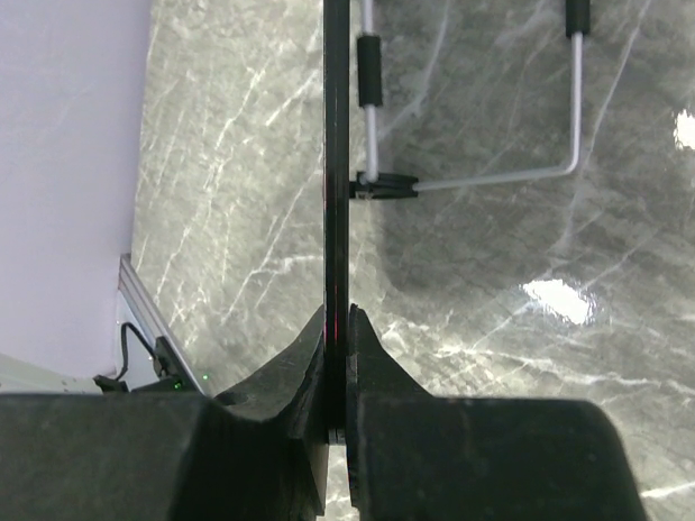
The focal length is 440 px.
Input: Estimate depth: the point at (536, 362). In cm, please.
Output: 24.5 cm.
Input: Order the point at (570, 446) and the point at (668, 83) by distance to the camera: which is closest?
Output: The point at (570, 446).
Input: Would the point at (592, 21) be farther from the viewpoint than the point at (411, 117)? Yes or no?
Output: No.
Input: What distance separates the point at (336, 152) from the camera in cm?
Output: 10.2 cm.
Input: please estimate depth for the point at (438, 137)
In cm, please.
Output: 27.6 cm.
